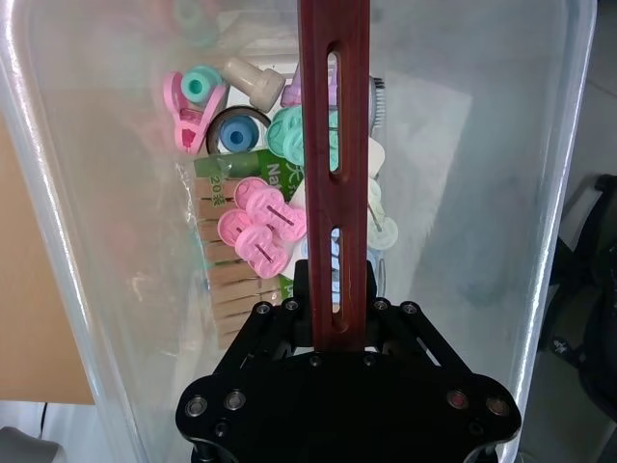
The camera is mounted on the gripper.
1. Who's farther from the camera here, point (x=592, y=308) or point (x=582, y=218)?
point (x=582, y=218)
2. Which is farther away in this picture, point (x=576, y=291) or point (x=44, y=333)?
point (x=576, y=291)
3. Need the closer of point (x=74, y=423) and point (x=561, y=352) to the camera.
point (x=74, y=423)
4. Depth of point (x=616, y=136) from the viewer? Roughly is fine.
1092 mm
